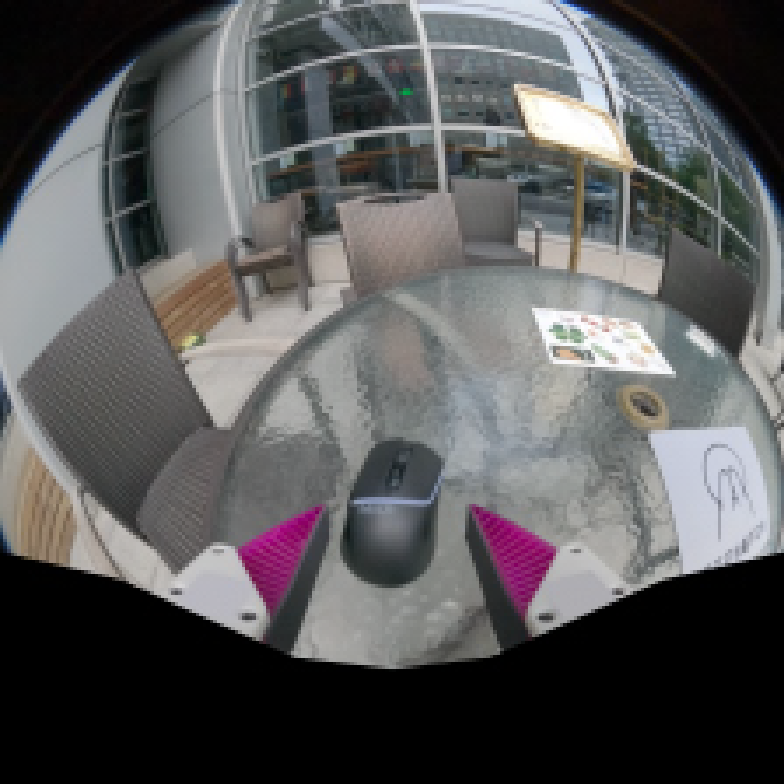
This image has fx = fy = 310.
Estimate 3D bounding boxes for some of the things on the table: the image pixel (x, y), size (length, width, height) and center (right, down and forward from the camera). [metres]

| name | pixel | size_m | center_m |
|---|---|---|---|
| black computer mouse | [390, 537] | [0.105, 0.058, 0.038] | [0.003, 0.083, 0.202] |

